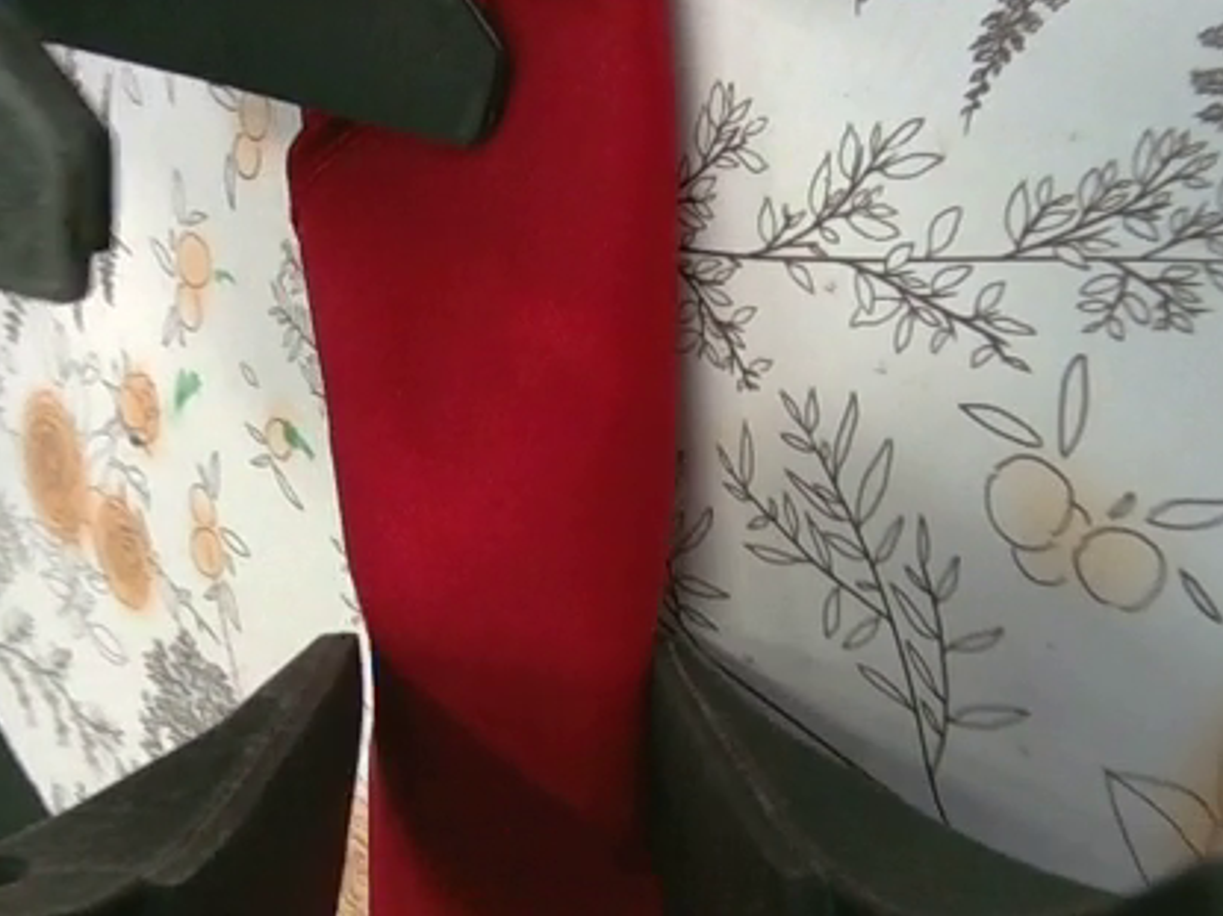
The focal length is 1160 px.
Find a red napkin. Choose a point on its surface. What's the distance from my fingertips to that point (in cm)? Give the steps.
Where the fingertips would meet: pixel (500, 660), depth: about 14.9 cm
Red napkin: pixel (493, 293), depth: about 14.0 cm
Forward = object depth - fingertip depth = 14.0 - 14.9 = -0.9 cm
Right of the fingertips: about -0.1 cm
Down from the fingertips: about -4.5 cm
Total distance = sqrt(forward^2 + right^2 + down^2) = sqrt((-0.9)^2 + (-0.1)^2 + (-4.5)^2) = 4.6 cm
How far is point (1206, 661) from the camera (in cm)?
10.7
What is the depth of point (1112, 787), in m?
0.115
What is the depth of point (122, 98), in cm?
24.1
